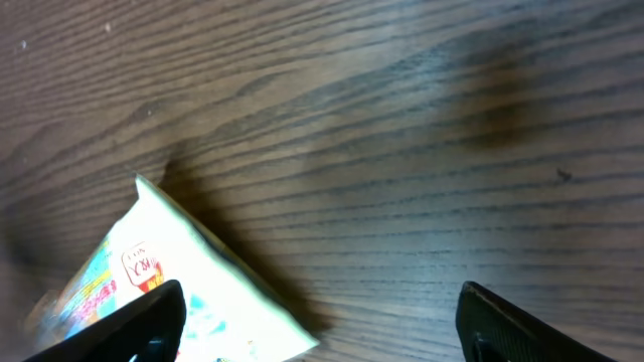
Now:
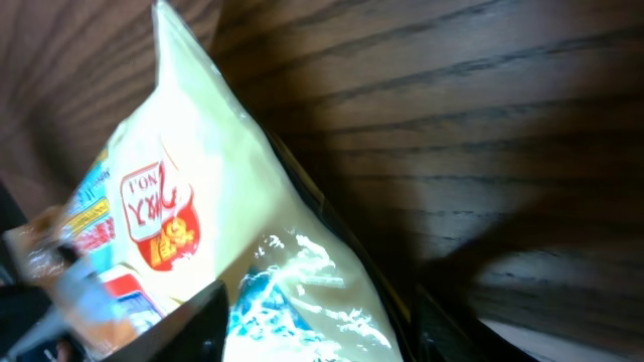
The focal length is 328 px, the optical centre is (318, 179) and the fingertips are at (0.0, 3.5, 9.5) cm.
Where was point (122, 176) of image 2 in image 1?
[122, 252]
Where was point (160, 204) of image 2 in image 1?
[149, 262]
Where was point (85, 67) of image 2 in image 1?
[76, 182]
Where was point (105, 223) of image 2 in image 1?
[108, 285]
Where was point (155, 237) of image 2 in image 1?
[150, 279]
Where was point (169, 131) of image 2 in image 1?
[150, 225]
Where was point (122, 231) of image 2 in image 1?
[124, 284]
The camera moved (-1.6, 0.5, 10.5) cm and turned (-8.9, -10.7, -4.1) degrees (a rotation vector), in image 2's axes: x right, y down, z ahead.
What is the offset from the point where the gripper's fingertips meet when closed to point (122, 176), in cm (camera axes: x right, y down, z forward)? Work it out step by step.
In image 1: (122, 252)
Lens distortion: small
With the camera's turn undone = (122, 252) rotated by (8.9, 10.7, 4.1) degrees = (198, 185)
Parallax in x = 198 − 122 = 76 px
Pixels from centre = 198 − 318 = -120 px
Depth = (focal length × move right − pixels from centre × move ahead) / parallax = (328 × (-1.6) − (-120) × 10.5) / 76 = (-524.8 − (-1260)) / 76 = 735.2 / 76 = 9.7 cm
Right of the camera = (x − centre x) × depth / focal length = (122 − 318) × 9.7 / 328 = -5.8 cm
Down from the camera = (y − centre y) × depth / focal length = (176 − 179) × 9.7 / 328 = -0.1 cm
From the fingertips = (right, down, depth) − fingertips = (-5.8, -0.1, 9.7) − (0.0, 3.5, 9.5) = (-5.8, -3.6, 0.2) cm
If I closed now, would that point be between the fingertips? no
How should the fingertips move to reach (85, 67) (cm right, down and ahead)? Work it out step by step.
In image 1: (76, 182)
Lens distortion: small
With the camera's turn undone = (76, 182) rotated by (8.9, 10.7, 4.1) degrees = (160, 119)
Parallax in x = 160 − 85 = 75 px
Pixels from centre = 160 − 318 = -158 px
Depth = (focal length × move right − pixels from centre × move ahead) / parallax = (328 × (-1.6) − (-158) × 10.5) / 75 = (-524.8 − (-1659)) / 75 = 1134.2 / 75 = 15.1 cm
Right of the camera ≈ -10.9 cm
Down from the camera ≈ -5.3 cm
From the fingertips = (right, down, depth) − fingertips = (-10.9, -5.3, 15.1) − (0.0, 3.5, 9.5) = (-10.9, -8.8, 5.6) cm
If I closed now, would that point be between the fingertips? no
